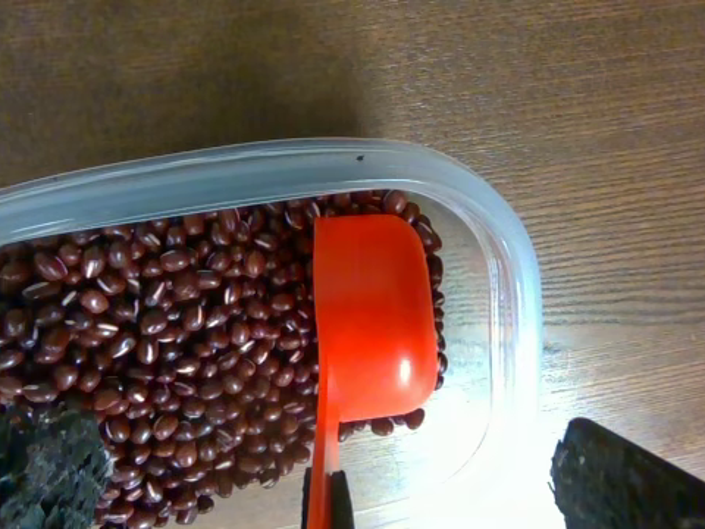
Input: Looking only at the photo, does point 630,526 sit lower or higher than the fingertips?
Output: In the photo, point 630,526 appears lower than the fingertips.
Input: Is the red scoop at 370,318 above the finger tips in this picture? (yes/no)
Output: Yes.
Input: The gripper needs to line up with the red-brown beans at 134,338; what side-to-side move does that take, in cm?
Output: Something like 5.4 centimeters left.
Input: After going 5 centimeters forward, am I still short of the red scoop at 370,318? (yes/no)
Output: no
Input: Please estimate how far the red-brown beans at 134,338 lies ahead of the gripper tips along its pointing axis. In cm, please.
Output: About 3.6 centimeters along the axis.
